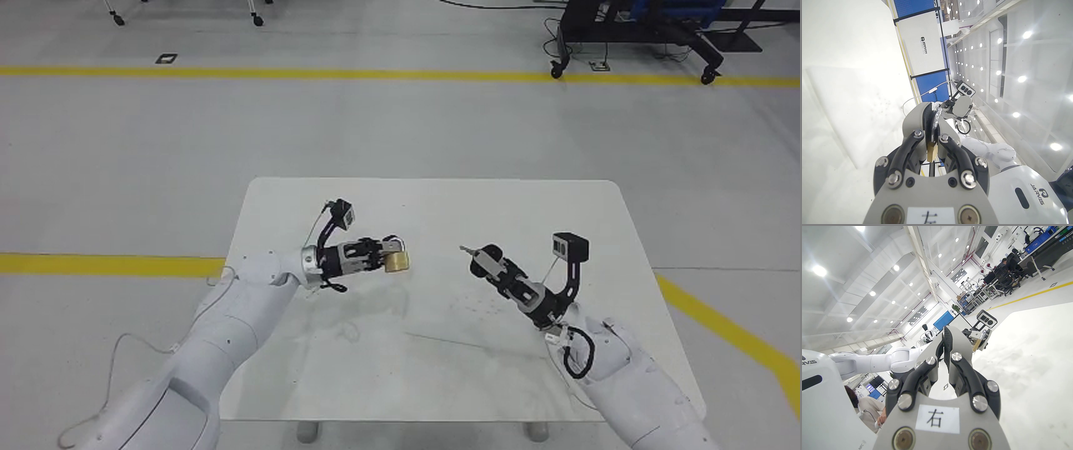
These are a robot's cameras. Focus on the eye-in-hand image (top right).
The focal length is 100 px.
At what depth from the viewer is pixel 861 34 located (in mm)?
253

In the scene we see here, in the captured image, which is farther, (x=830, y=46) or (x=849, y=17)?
(x=849, y=17)

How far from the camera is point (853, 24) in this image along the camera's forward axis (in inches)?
8.90

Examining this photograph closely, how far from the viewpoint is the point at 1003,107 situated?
16.794 ft

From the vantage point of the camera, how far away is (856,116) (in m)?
0.208

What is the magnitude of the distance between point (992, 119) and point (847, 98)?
6633mm

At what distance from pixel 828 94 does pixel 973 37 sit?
7.865 metres

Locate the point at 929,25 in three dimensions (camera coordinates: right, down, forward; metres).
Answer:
(-0.111, -2.084, 2.359)

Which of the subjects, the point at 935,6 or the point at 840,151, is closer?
the point at 840,151

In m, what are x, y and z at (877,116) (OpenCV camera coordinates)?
(-0.158, 0.014, 0.280)

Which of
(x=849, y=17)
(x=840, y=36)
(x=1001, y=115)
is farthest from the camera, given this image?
(x=1001, y=115)

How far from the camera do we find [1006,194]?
1.182 feet

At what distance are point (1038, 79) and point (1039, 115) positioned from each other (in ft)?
4.247

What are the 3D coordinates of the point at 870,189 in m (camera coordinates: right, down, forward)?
(-0.144, 0.175, 0.218)

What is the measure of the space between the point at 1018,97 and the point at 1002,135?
2.129 m

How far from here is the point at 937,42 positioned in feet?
8.277

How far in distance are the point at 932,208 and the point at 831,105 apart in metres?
0.213

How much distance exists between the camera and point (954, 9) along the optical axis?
19.258ft

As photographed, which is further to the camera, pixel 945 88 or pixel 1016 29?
pixel 1016 29

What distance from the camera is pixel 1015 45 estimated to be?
12.699ft

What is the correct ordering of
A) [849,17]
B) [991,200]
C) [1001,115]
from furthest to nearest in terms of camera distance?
[1001,115] > [991,200] > [849,17]

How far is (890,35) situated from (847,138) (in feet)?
1.585

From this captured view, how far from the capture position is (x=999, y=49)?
15.510 feet
